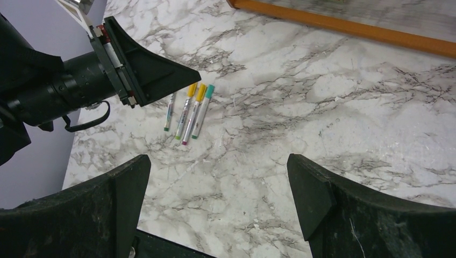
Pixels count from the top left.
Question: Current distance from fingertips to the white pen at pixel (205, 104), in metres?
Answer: 0.367 m in a straight line.

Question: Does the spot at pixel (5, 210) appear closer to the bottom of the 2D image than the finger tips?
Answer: Yes.

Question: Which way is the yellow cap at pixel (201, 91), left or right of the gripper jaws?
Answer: Left, that's it.

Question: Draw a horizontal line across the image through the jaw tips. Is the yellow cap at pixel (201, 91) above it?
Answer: Yes.

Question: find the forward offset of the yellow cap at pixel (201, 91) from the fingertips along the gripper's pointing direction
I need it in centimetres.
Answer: Roughly 31.4 cm ahead of the tips.

